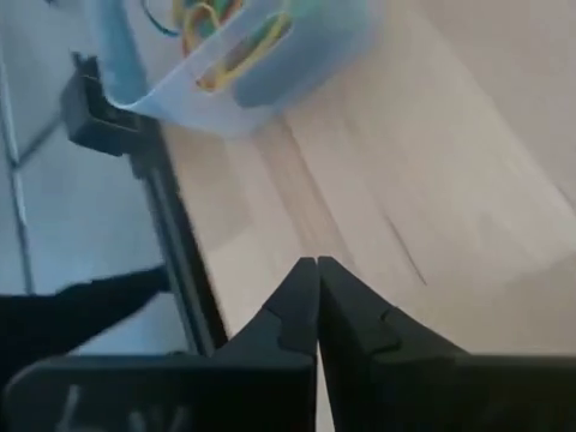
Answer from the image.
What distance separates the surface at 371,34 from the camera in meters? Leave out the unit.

0.216

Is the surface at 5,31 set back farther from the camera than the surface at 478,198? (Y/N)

Y

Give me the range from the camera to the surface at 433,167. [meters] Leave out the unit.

0.190

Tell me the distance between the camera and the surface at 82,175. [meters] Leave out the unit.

1.695

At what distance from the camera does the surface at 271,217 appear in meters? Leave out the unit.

0.234

